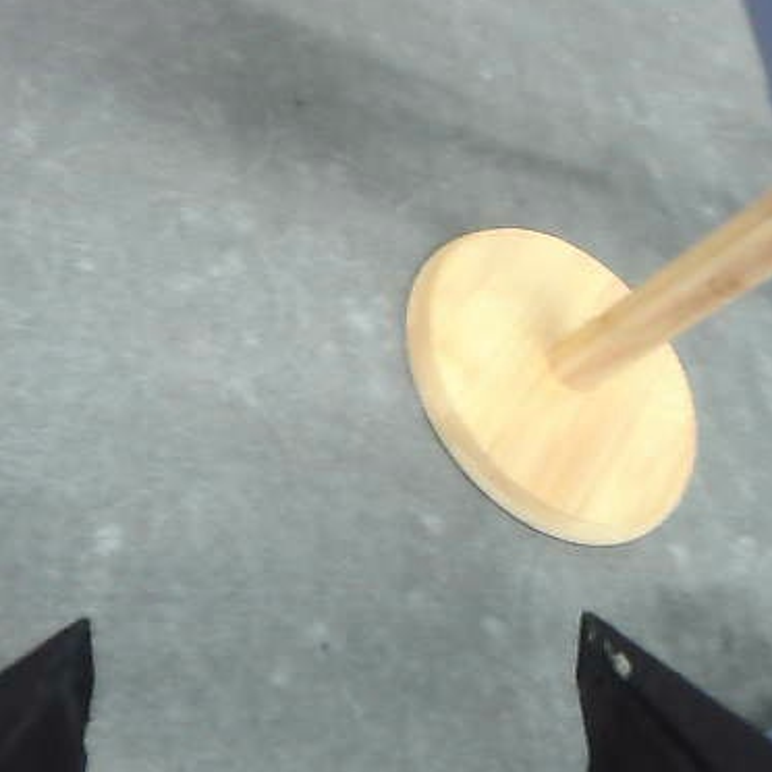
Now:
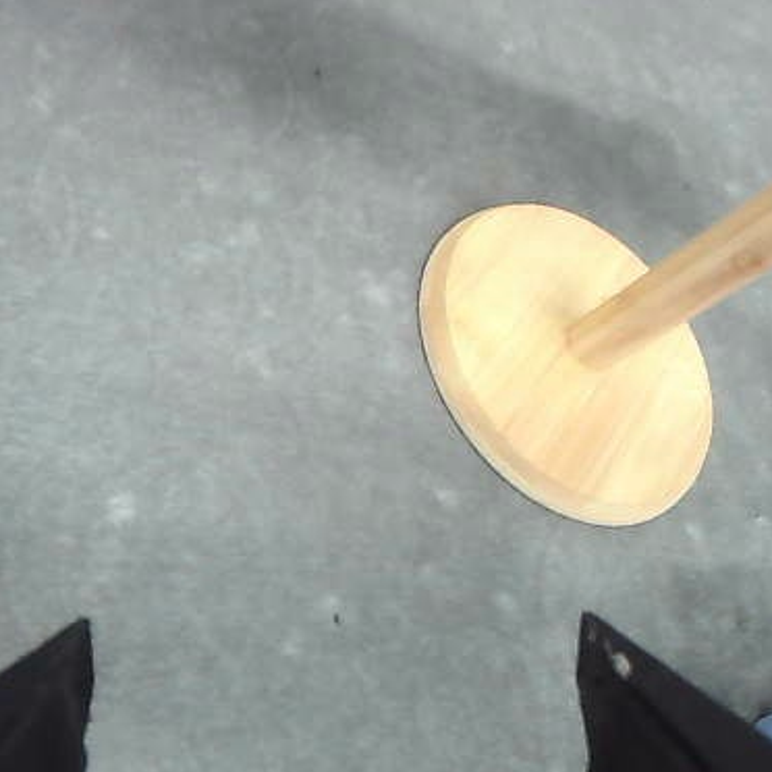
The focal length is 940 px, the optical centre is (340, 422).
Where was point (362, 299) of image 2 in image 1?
[345, 326]
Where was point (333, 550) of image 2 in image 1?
[320, 578]
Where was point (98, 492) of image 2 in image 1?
[85, 524]
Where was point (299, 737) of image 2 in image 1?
[290, 767]
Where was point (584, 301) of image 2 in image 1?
[567, 323]
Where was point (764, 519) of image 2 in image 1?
[748, 539]
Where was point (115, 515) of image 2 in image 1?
[102, 547]
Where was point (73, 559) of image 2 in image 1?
[61, 591]
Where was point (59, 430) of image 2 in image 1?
[45, 462]
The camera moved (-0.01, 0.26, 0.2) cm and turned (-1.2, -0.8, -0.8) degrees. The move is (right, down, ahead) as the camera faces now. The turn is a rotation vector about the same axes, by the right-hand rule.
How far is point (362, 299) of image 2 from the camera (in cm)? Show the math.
Same point in image 1: (345, 326)
Lens distortion: small
Corrected for the turn = (345, 326) rotated by (1.2, 0.8, 0.8) degrees = (360, 306)
Parallax in y = 306 - 299 = 7 px, too small to triangulate
Estimated depth ≈ 38.0 cm
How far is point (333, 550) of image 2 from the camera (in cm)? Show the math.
Same point in image 1: (320, 578)
Lens distortion: small
Corrected for the turn = (320, 578) rotated by (1.2, 0.8, 0.8) degrees = (331, 558)
Parallax in y = 558 - 550 = 8 px, too small to triangulate
Estimated depth ≈ 32.7 cm
